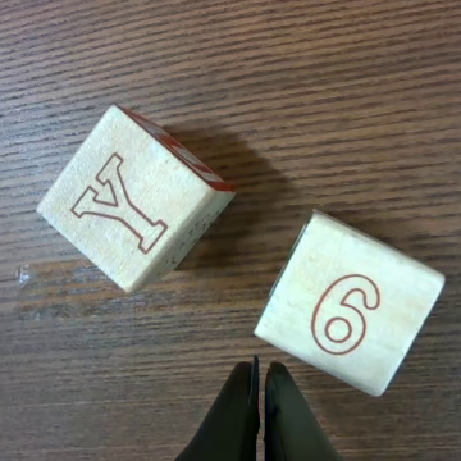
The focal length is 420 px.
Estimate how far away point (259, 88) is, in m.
0.114
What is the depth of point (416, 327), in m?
0.085
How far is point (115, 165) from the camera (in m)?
0.089
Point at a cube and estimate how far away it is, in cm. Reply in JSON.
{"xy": [355, 293], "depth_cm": 8.5}
